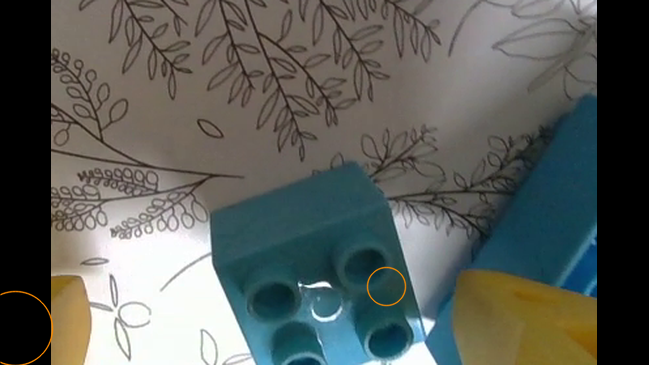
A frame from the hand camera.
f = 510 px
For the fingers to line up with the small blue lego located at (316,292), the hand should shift 0.8 cm to the right.
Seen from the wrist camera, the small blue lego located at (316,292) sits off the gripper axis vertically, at 0.5 cm up.
